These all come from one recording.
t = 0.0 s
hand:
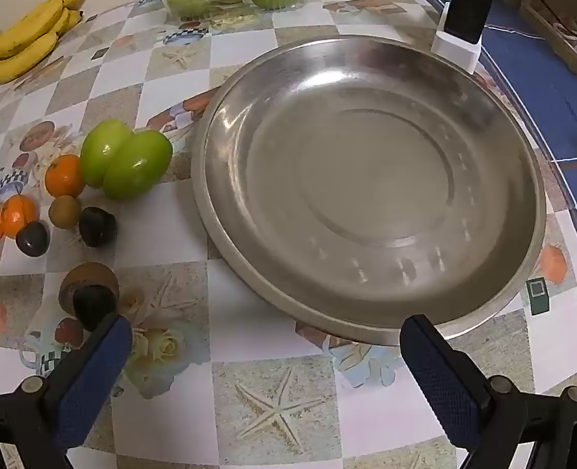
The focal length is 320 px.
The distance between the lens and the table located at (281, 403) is 15.5 cm.
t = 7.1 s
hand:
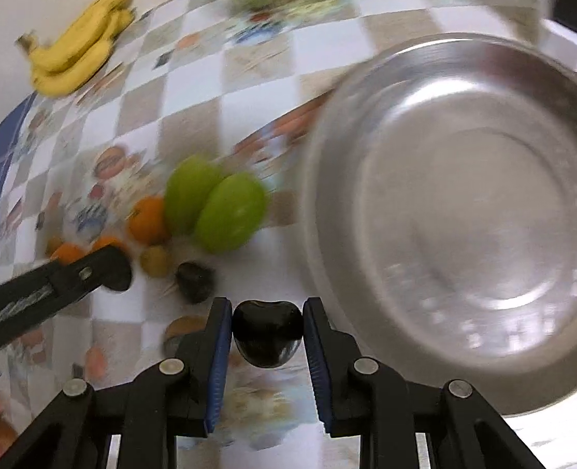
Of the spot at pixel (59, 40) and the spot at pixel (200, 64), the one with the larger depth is the spot at pixel (59, 40).
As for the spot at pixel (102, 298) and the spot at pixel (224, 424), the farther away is the spot at pixel (102, 298).
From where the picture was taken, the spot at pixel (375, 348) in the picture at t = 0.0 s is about 16.5 cm away.
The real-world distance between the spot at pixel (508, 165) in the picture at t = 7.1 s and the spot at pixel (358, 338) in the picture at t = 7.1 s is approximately 14.5 cm.
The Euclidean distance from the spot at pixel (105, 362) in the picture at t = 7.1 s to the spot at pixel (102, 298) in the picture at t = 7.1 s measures 5.7 cm.
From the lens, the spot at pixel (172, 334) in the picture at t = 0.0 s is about 17.1 cm away.
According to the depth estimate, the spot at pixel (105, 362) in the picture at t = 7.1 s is 21.9 cm from the camera.
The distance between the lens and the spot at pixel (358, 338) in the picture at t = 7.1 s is 14.4 cm.
